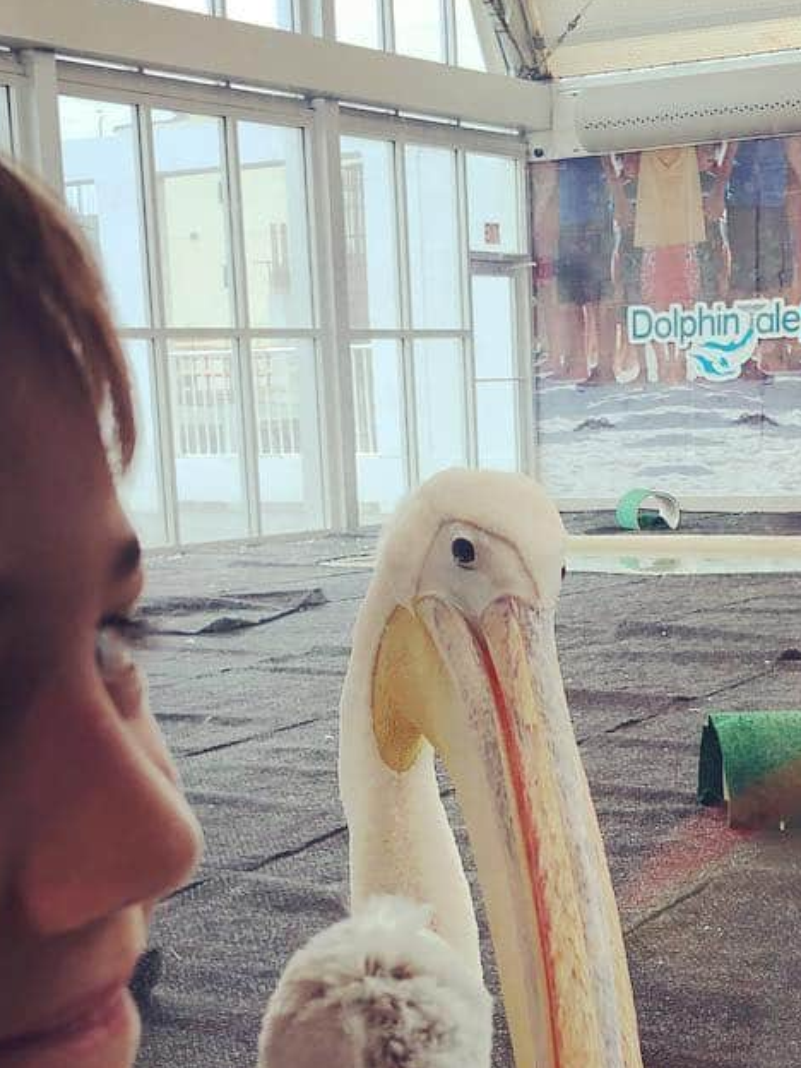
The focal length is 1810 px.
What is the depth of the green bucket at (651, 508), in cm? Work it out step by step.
Opposite edges: (614, 512), (681, 512)
Physical span ≈ 38.2 cm
Apparent span = 681 − 614 = 67 px
Distance = focal length × physical span / apparent span = 1810 × 38.2 / 67 = 1032.0 cm
